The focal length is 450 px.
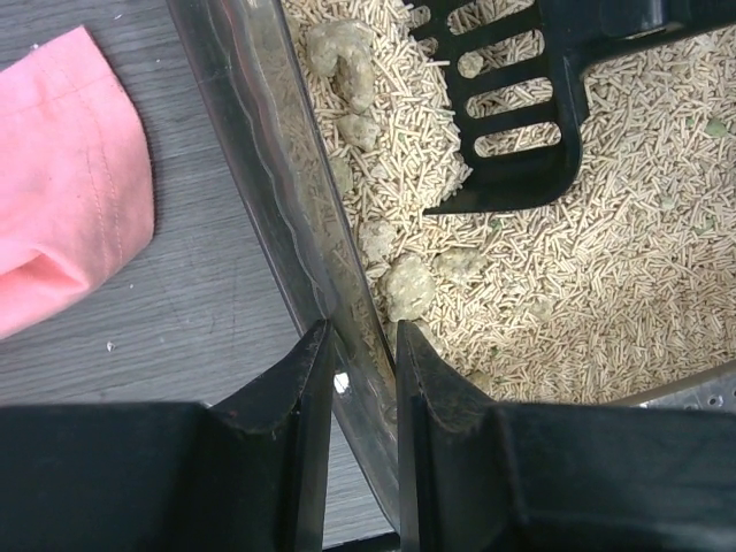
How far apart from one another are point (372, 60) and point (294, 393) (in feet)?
0.47

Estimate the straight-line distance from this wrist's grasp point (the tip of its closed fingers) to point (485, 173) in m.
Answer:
0.09

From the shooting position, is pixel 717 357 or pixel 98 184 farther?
pixel 717 357

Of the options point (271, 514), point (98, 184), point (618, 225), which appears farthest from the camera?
point (618, 225)

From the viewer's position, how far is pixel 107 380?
0.23 meters

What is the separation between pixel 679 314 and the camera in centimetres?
22.8

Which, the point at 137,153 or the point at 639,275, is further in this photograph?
the point at 639,275

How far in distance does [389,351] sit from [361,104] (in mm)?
95

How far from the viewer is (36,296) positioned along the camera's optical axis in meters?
0.19

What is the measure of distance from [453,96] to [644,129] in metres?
0.09

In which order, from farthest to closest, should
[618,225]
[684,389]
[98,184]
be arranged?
[684,389] > [618,225] > [98,184]

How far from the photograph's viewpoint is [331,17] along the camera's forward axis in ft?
0.57

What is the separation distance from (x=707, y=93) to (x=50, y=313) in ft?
1.00

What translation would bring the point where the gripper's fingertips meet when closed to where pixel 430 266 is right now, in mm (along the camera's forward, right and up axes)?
(45, 29, 22)

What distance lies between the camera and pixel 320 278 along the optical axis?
0.454ft

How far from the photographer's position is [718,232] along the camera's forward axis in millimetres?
217

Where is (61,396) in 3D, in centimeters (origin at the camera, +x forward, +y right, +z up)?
(22.7, -15.6, -6.0)

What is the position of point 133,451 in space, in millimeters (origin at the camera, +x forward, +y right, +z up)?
(32, -17, -13)

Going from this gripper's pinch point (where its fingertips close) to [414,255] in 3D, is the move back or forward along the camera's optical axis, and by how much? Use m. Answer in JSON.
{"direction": "forward", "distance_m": 0.042}

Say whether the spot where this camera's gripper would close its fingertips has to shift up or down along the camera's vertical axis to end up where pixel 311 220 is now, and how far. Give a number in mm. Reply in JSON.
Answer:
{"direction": "up", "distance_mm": 34}

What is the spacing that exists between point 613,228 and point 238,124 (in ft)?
0.57

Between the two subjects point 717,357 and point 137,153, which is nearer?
point 137,153

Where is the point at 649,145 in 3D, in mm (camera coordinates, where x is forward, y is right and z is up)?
(201, 127, 60)

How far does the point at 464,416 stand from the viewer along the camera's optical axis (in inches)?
2.85

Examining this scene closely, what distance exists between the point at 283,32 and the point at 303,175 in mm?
40

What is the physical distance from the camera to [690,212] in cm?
21.2

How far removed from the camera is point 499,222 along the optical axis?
0.652ft
